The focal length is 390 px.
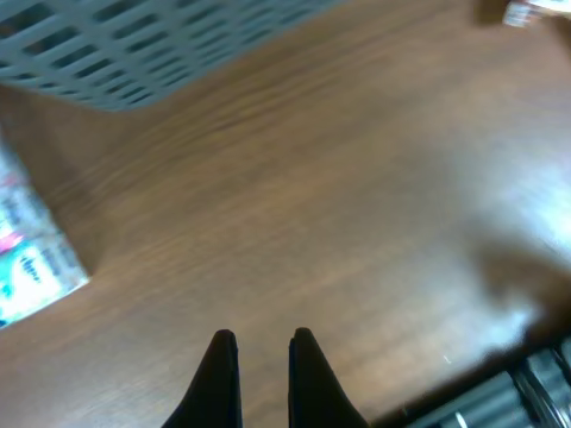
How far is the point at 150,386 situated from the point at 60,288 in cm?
13.2

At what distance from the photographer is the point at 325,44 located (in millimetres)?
370

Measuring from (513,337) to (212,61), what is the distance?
385mm

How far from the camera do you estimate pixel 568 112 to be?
0.379 meters

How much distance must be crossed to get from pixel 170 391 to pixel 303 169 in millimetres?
251

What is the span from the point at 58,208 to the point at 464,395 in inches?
17.00

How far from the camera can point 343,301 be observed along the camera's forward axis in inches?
14.78

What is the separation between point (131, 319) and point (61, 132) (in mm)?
190

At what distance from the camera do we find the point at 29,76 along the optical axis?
0.200 m

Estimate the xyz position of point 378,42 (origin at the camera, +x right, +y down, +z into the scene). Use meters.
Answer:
(0.090, -0.166, 0.372)

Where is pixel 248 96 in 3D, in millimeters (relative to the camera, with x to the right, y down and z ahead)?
(-36, -112, 369)

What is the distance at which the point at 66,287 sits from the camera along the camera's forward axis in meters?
0.320

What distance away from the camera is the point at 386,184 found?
375 millimetres

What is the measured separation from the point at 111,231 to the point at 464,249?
0.343m

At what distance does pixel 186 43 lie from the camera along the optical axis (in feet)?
0.829

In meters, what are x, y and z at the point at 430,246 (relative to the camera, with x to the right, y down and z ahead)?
(0.141, 0.032, 0.377)

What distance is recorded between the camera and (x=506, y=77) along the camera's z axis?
0.377 meters

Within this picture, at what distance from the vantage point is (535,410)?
1.199ft
